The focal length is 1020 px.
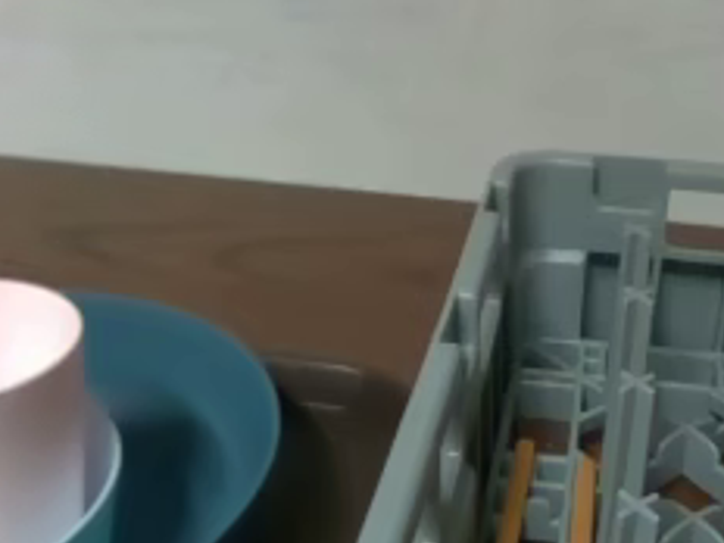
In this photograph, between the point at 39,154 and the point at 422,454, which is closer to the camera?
the point at 422,454

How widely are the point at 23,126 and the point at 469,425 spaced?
1.595 ft

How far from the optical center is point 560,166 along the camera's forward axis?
1.350 feet

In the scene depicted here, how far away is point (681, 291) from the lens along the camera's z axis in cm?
41.6

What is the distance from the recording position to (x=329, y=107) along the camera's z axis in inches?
24.66

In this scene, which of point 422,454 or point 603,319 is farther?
point 603,319

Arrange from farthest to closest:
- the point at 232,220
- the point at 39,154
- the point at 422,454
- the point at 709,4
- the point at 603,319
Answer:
1. the point at 39,154
2. the point at 232,220
3. the point at 709,4
4. the point at 603,319
5. the point at 422,454

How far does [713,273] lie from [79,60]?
0.42m

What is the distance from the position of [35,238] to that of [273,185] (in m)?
0.14

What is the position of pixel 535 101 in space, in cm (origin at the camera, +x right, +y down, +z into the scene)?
(10.2, -9.8, 58.7)

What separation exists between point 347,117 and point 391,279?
0.13 metres

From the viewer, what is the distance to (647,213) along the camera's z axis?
412 millimetres

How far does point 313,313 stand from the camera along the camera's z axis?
0.51 metres

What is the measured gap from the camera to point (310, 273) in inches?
21.47

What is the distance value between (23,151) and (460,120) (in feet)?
0.96

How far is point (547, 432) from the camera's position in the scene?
0.39 m

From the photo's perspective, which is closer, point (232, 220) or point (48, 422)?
point (48, 422)

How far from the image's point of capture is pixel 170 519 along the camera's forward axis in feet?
1.19

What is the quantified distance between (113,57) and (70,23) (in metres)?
0.03

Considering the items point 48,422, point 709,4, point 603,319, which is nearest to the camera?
point 48,422

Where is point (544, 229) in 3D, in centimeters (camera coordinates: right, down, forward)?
(7.7, -1.7, 42.1)

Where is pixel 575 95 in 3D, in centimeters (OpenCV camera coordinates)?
(12.4, -10.1, 57.9)

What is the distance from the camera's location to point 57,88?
675mm
